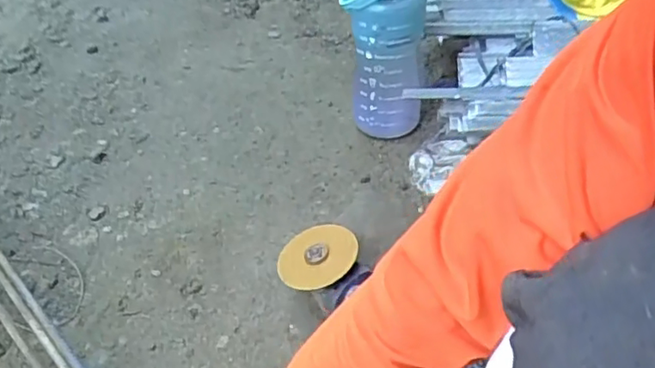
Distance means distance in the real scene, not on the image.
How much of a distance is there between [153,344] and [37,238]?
291mm

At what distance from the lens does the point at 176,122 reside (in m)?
1.109

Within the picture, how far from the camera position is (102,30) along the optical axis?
142.1 centimetres

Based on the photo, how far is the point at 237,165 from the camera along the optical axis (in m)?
0.992

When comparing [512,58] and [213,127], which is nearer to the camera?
[512,58]

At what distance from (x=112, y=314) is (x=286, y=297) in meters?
0.235

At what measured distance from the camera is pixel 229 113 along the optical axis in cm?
111.3

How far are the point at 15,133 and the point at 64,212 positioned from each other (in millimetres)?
263

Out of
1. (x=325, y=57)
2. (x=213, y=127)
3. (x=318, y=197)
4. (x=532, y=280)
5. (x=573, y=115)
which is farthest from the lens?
(x=325, y=57)

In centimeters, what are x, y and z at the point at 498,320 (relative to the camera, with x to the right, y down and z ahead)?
(8.7, 6.9, 30.9)

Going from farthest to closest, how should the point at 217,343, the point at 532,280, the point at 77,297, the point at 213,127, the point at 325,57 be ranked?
the point at 325,57 > the point at 213,127 > the point at 77,297 > the point at 217,343 > the point at 532,280

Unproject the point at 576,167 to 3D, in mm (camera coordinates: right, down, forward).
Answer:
(103, -7, 253)

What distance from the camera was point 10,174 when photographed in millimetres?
1026

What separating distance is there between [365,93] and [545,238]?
0.710m

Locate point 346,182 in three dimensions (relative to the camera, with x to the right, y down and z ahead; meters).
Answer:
(0.029, -0.002, 0.930)

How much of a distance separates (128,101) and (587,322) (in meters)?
1.124

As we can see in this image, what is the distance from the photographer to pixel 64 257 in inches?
34.69

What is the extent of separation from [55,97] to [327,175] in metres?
0.614

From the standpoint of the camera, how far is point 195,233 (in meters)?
0.883

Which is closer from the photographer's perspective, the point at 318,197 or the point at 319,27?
the point at 318,197

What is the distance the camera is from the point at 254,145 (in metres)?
1.024

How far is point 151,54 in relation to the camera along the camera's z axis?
133.7 cm

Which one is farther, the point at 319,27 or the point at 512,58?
the point at 319,27
